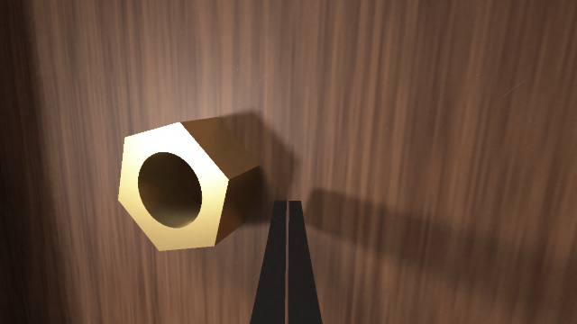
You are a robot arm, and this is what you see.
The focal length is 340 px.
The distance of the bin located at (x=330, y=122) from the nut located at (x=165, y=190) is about 6 centimetres.
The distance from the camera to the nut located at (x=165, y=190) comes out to 12 centimetres.
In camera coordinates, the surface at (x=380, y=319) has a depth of 11 centimetres.
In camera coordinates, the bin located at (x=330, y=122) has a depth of 10 centimetres.
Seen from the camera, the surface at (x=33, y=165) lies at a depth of 16 centimetres.
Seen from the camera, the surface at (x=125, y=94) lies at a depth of 13 centimetres.
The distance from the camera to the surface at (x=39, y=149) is 15 centimetres.
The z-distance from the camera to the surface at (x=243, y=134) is 11 centimetres.
